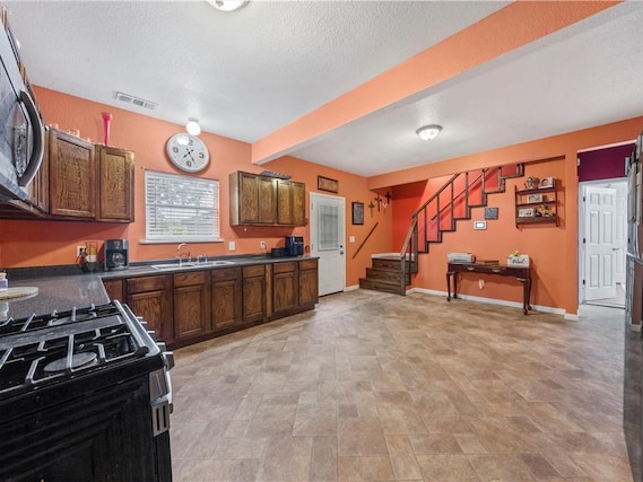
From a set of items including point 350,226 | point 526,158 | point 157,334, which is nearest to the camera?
point 157,334

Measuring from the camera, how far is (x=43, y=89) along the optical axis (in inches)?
109

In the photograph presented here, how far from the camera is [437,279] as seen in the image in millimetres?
5482

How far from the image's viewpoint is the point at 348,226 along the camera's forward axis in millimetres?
5975

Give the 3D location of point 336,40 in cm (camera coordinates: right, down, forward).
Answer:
(12, -154, 205)

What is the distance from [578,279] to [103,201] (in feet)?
20.0

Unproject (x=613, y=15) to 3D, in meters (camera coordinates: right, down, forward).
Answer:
(1.63, -1.26, 1.42)

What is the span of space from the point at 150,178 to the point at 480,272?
17.5 feet

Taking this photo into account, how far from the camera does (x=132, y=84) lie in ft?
8.83

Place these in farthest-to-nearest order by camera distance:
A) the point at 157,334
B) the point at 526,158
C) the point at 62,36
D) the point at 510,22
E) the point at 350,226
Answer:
1. the point at 350,226
2. the point at 526,158
3. the point at 157,334
4. the point at 62,36
5. the point at 510,22

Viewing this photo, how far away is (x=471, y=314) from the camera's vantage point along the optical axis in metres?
4.09

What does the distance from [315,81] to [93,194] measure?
96.3 inches

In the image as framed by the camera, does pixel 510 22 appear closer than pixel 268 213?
Yes

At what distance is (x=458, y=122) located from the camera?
3.37 metres

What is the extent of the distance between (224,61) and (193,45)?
9.8 inches

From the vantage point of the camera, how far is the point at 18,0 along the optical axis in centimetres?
179

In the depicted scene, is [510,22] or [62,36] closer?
[510,22]

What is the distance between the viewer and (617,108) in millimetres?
2914

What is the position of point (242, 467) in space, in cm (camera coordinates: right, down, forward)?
(-42, 123, 148)

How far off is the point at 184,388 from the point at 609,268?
7.02m

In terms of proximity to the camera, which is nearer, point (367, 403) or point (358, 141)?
point (367, 403)

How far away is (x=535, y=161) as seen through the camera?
4.24 metres

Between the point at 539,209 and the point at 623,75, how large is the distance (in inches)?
87.2
